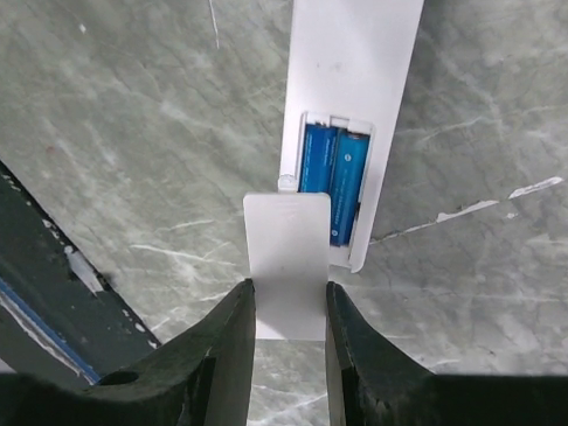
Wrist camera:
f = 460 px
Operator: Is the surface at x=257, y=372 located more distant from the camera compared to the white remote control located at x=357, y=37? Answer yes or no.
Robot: yes
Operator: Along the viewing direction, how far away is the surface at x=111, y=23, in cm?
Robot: 17.0 cm
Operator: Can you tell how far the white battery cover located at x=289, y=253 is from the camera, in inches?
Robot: 5.5 in
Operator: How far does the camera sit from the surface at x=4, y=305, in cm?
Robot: 26.9 cm
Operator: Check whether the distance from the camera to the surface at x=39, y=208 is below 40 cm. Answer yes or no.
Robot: yes
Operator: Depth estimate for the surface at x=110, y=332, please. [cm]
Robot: 26.4 cm
